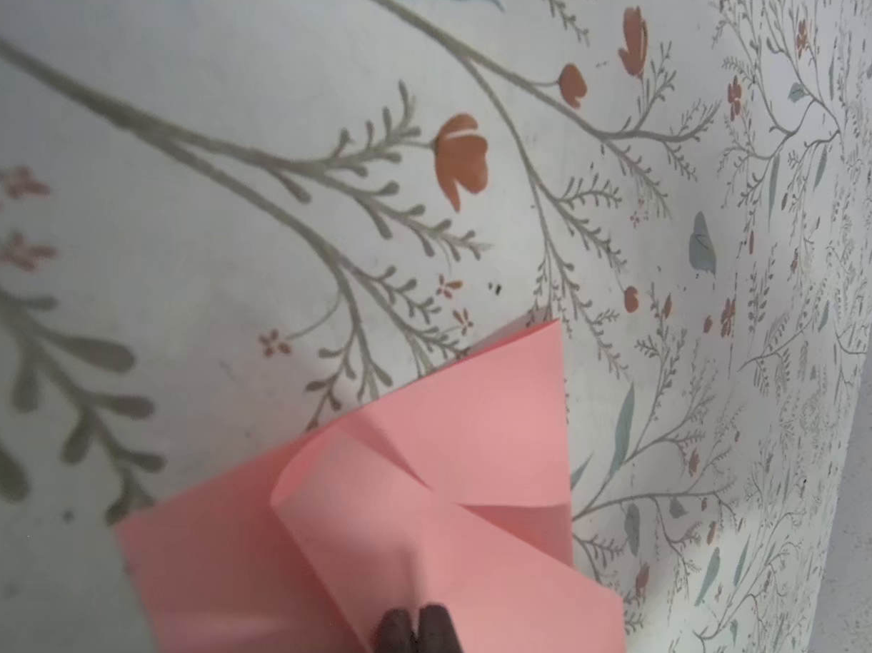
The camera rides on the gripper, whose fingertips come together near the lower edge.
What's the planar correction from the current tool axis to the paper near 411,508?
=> Left: 0.1 cm; up: 2.2 cm.
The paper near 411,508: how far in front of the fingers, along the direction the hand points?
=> Around 1.0 cm.
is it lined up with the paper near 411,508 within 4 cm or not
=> Yep.
